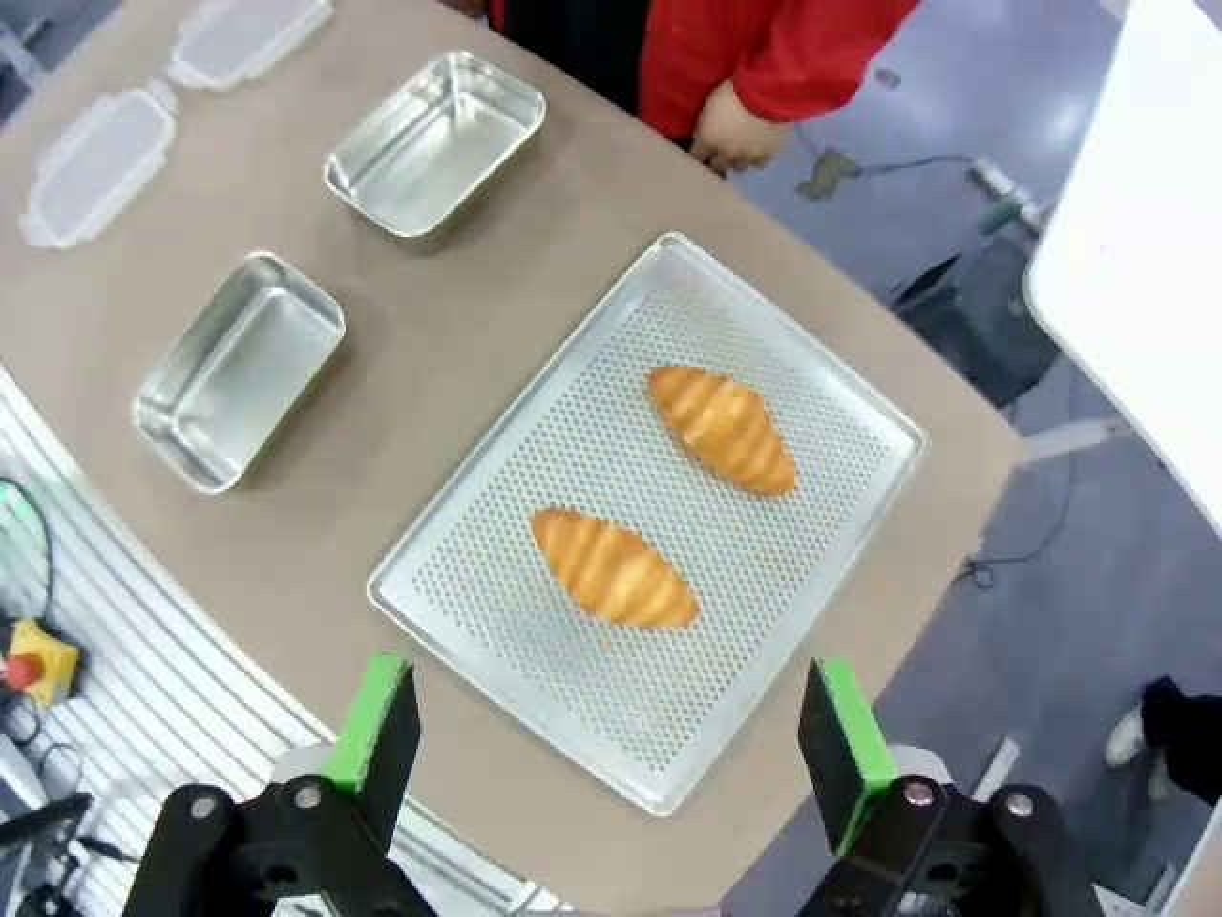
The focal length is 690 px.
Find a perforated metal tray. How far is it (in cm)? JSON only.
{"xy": [642, 705], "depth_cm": 53.7}
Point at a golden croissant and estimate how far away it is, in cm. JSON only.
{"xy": [604, 564], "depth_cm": 50.4}
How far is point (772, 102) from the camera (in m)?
0.582
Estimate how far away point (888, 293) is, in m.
1.626
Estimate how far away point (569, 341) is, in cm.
56.3
